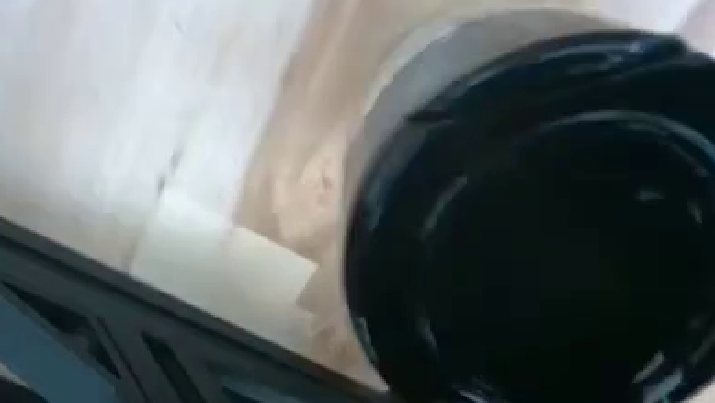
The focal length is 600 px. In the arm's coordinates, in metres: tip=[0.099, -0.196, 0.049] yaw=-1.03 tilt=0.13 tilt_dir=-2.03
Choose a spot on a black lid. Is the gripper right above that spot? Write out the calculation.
Black lid: pixel (574, 229)
Where the gripper would land: (417, 235)
Error right in the image ≈ 0.007 m
Error up in the image ≈ 0.041 m
Image right, in the arm's axes = (cos(yaw), sin(yaw)) = (cos(-1.03), sin(-1.03)) = (0.515, -0.857)
Image up, in the arm's axes = (-sin(yaw), cos(yaw)) = (0.857, 0.515)
Move = error right * image right + error up * image up = 0.007 * (0.515, -0.857) + 0.041 * (0.857, 0.515) = (0.039, 0.015) m
New position = tip + move = (0.099, -0.196) + (0.039, 0.015) = (0.138, -0.181) m
Distance to move = sqrt(0.039^2 + 0.015^2) = 0.042 m
Lined up (within 0.02 m)? 0.042 >= 0.02, so no
